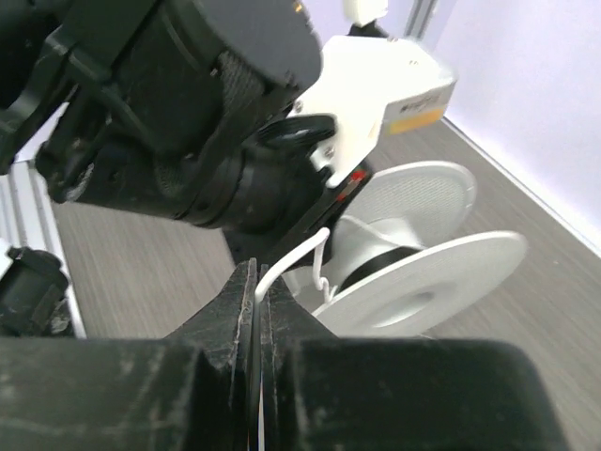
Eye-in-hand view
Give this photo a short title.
Robot Gripper Beside a White Spool

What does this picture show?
A close view of black robotic parts with a white housing, next to a white spool-like object with two round discs and a white strand, above a greyish-brown surface.

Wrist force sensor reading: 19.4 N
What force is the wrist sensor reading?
19.4 N

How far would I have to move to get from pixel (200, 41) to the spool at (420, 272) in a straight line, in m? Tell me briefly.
Best guess: 0.21 m.

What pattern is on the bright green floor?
The floor is greyish brown, not green.

